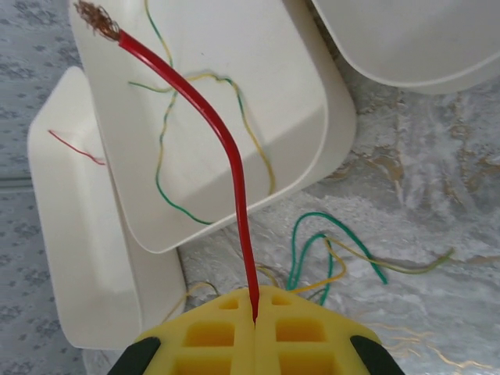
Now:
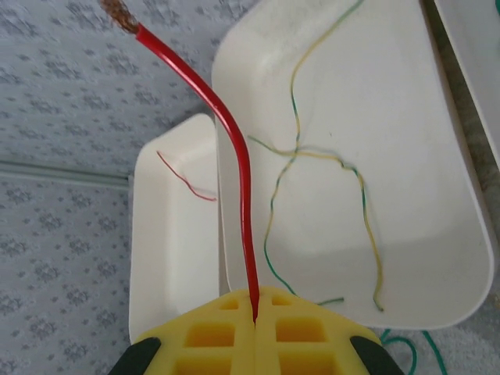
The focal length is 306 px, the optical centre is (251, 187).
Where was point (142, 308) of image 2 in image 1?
[71, 297]
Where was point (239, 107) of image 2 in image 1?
[111, 53]
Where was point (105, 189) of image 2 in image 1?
[16, 194]
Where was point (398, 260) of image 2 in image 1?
[281, 153]
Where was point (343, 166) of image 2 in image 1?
[218, 80]
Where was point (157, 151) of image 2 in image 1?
[49, 130]
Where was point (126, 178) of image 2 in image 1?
hidden
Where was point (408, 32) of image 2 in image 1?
out of view
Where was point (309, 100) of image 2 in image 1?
[177, 26]
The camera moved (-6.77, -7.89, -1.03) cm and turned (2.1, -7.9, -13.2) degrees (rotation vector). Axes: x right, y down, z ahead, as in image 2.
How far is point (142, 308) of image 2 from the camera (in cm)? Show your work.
Match in image 1: (71, 297)
Lens distortion: small
Without the rotation = (71, 297) rotated by (-2.1, 7.9, 13.2) degrees = (102, 264)
Disparity in y = 264 - 308 = -44 px
Pixels from centre = 264 - 187 = 77 px
Depth = (focal length × move down - pixels from centre × move ahead) / disparity = (306 × (-7.89) - 77 × (-1.03)) / (-44) = (-2414.34 - (-79.31)) / (-44) = -2335.03 / (-44) = 53.1 cm
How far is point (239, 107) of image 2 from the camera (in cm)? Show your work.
Match in image 1: (111, 53)
Lens distortion: small
Without the rotation = (111, 53) rotated by (-2.1, 7.9, 13.2) degrees = (191, 50)
Disparity in y = 50 - 107 = -57 px
Pixels from centre = 50 - 187 = -137 px
Depth = (focal length × move down - pixels from centre × move ahead) / disparity = (306 × (-7.89) - (-137) × (-1.03)) / (-57) = (-2414.34 - 141.11) / (-57) = -2555.45 / (-57) = 44.8 cm
